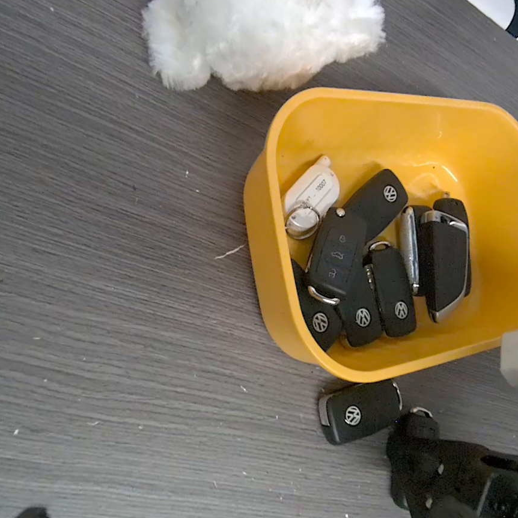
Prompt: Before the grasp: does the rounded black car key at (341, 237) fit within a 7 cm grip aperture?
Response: Yep

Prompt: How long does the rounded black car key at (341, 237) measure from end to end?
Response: Tip to tip, the rounded black car key at (341, 237) measures about 6.5 cm.

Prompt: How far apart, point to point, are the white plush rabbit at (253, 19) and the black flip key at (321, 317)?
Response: The estimated distance from the black flip key at (321, 317) to the white plush rabbit at (253, 19) is 17.3 cm.

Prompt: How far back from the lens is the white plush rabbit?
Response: The depth at the white plush rabbit is 22.8 cm.

